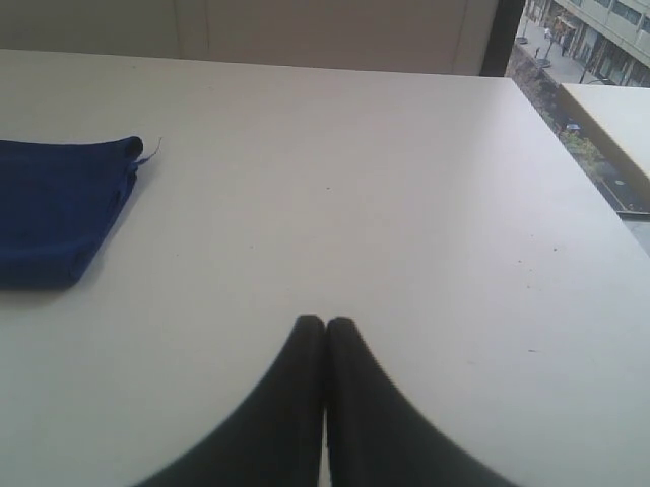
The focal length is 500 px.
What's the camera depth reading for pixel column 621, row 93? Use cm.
69.9 cm
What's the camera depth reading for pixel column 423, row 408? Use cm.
27.9 cm
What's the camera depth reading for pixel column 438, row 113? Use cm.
59.1 cm
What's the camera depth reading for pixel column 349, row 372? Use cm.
9.0 cm
